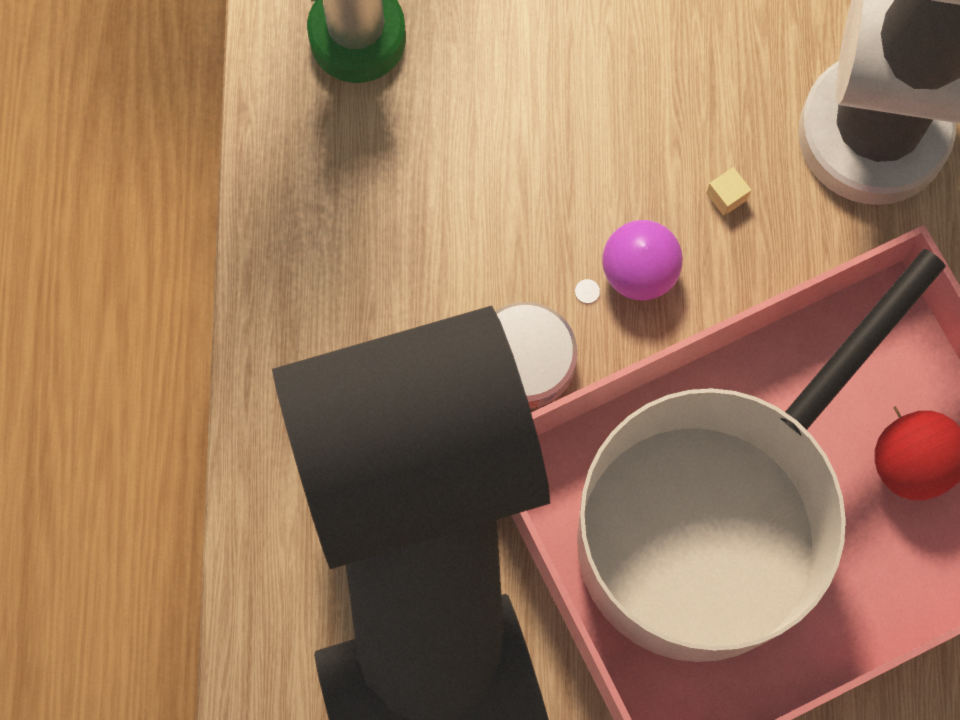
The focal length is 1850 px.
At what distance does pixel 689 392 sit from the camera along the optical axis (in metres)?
1.422

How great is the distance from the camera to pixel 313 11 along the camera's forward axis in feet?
5.232

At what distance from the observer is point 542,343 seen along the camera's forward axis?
1518 mm

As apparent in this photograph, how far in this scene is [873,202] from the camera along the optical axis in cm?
157.7

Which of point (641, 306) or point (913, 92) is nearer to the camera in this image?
point (913, 92)

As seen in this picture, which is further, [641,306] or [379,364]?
[641,306]

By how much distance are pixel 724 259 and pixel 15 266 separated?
111.8 cm

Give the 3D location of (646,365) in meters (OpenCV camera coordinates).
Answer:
(0.133, 0.004, 1.474)

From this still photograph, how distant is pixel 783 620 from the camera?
148.7 centimetres

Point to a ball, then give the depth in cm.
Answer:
[642,260], 150.5 cm

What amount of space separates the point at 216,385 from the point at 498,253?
0.862 feet

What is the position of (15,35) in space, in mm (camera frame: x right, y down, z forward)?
(-612, -427, 2438)

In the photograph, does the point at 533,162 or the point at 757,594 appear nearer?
the point at 757,594

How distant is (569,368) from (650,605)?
202 millimetres

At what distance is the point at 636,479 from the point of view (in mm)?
1517

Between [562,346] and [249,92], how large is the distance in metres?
0.361

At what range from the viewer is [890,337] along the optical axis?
1.552m

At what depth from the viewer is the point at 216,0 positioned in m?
2.450

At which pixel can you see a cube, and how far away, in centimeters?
[728,191], 156.2 centimeters
